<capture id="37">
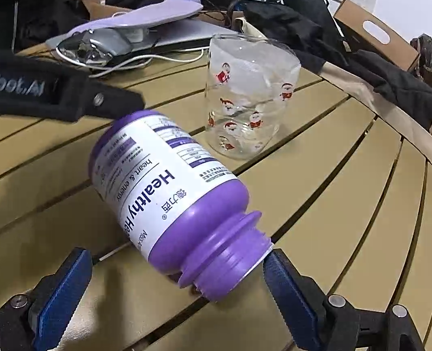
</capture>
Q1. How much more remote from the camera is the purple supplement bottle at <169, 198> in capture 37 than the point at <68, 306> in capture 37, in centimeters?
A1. 3.3 centimetres.

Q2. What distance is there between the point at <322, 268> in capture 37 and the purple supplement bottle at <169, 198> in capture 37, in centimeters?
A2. 11.9 centimetres.

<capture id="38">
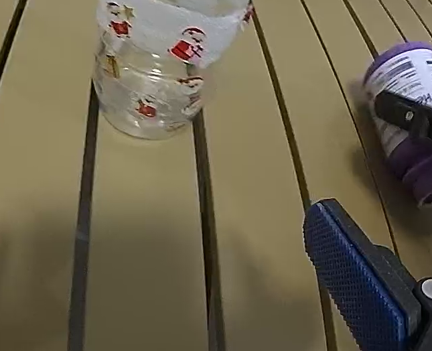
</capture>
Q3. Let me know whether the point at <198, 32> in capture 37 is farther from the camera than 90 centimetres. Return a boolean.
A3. False

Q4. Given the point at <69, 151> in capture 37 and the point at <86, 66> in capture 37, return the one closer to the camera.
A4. The point at <69, 151> in capture 37.

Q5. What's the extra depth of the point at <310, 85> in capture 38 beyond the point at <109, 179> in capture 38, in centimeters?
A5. 8.7 centimetres.

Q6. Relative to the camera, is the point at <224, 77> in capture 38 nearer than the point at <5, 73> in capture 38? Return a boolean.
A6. False

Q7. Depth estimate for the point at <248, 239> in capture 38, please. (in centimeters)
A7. 21.1 centimetres.

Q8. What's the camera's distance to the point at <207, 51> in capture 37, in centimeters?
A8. 38.8 centimetres.

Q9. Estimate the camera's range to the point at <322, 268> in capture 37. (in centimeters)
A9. 15.3 centimetres.

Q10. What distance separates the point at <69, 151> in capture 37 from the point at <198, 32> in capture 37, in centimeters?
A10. 33.4 centimetres.

